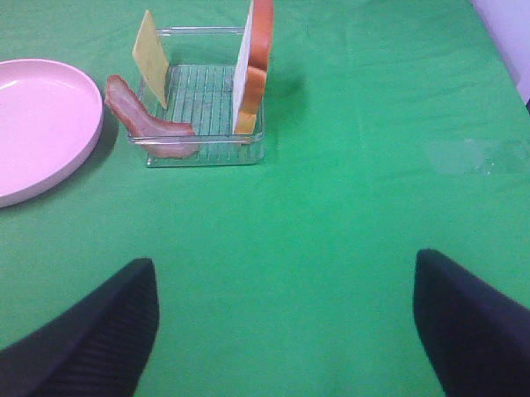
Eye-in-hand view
If a gripper meant to grasp the rightmost of the bacon strip @ (121, 100) or the bread @ (250, 71) in the image slipped onto the other one, which did it end up grasping?
Answer:
The bacon strip
Using only one horizontal arrow key, which one, right or left, walks a crosshair from the bread @ (250, 71) onto the cheese slice @ (149, 54)?
Answer:
Left
If the gripper pushed the cheese slice @ (149, 54) sideways away from itself, which way would the cheese slice @ (149, 54) slide, left or right, from the camera's view?
Answer:
Left
